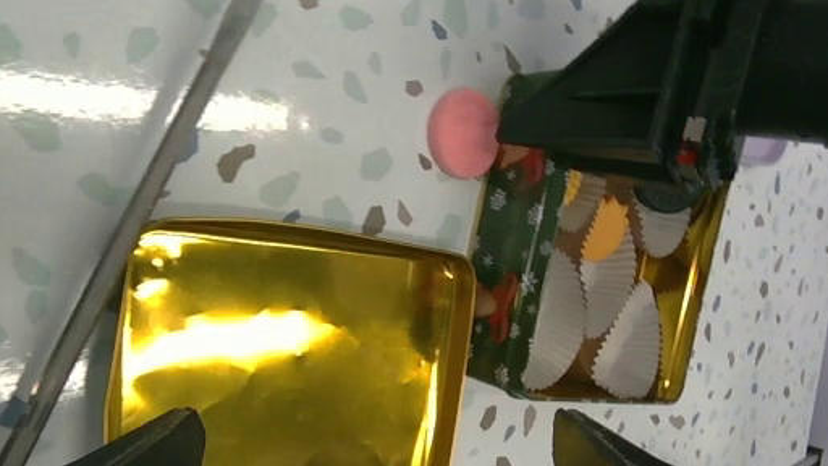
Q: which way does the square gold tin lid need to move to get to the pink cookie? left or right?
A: right
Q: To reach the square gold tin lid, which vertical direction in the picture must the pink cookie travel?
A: down
